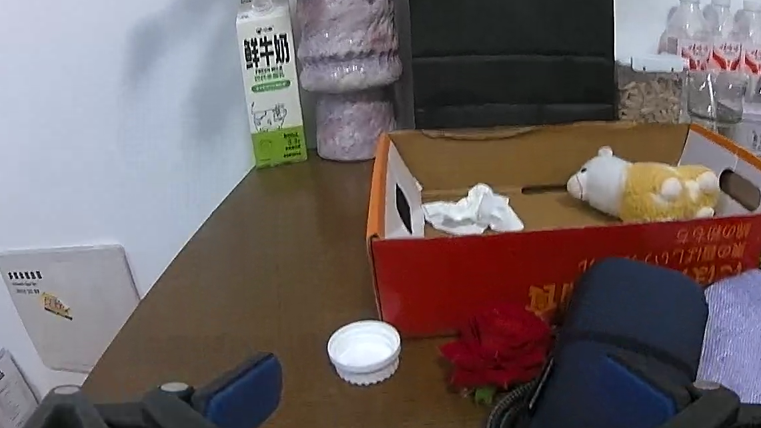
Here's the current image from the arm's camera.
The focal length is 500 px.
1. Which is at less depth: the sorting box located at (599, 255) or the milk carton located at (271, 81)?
The nearer one is the sorting box.
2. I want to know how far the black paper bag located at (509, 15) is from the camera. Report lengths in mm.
It's roughly 561 millimeters from the lens.
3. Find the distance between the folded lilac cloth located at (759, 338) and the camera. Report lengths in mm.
It's about 236 millimeters away.
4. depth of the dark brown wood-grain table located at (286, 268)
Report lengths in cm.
Estimated at 39.2 centimeters.
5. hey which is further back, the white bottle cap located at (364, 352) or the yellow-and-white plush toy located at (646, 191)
The yellow-and-white plush toy is further.
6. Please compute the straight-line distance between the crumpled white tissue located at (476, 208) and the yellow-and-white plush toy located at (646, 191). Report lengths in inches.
Estimated: 5.7 inches.
